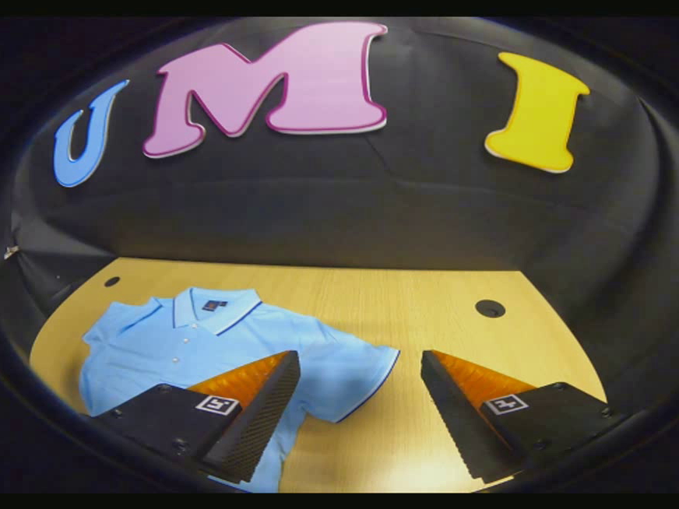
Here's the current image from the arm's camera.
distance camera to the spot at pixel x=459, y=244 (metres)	0.427
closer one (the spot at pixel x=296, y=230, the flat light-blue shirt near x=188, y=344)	flat light-blue shirt near x=188, y=344
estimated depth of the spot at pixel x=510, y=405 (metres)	0.051
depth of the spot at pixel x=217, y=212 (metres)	0.409
